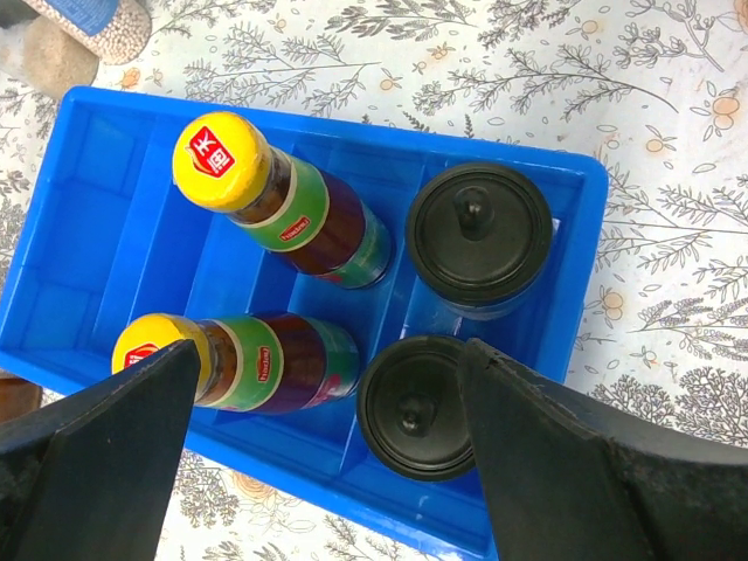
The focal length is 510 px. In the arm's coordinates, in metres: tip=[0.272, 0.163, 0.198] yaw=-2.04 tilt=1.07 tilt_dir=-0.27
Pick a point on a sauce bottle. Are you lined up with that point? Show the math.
Sauce bottle: pixel (297, 209)
Where the gripper would land if lowered straight down: (385, 354)
Gap right in the picture ≈ -0.025 m
Gap up in the picture ≈ 0.057 m
Picture right, in the arm's axes = (cos(yaw), sin(yaw)) = (cos(-2.04), sin(-2.04)) = (-0.452, -0.892)
Picture up, in the arm's axes = (-sin(yaw), cos(yaw)) = (0.892, -0.452)
Move = gap right * picture right + gap up * picture up = -0.025 * (-0.452, -0.892) + 0.057 * (0.892, -0.452) = (0.062, -0.003) m
New position = tip + move = (0.272, 0.163) + (0.062, -0.003) = (0.334, 0.160) m
Length of the move = sqrt(0.062^2 + (-0.003)^2) = 0.062 m
Lined up (within 0.02 m)? 0.062 >= 0.02, so no
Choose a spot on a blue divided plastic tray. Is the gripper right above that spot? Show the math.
Blue divided plastic tray: pixel (129, 254)
Where the gripper would land if lowered straight down: (385, 354)
Gap right in the picture ≈ -0.236 m
Gap up in the picture ≈ 0.085 m
Picture right, in the arm's axes = (cos(yaw), sin(yaw)) = (cos(-2.04), sin(-2.04)) = (-0.452, -0.892)
Picture up, in the arm's axes = (-sin(yaw), cos(yaw)) = (0.892, -0.452)
Move = gap right * picture right + gap up * picture up = -0.236 * (-0.452, -0.892) + 0.085 * (0.892, -0.452) = (0.182, 0.172) m
New position = tip + move = (0.272, 0.163) + (0.182, 0.172) = (0.454, 0.335) m
Length of the move = sqrt(0.182^2 + 0.172^2) = 0.250 m
Lined up (within 0.02 m)? 0.250 >= 0.02, so no
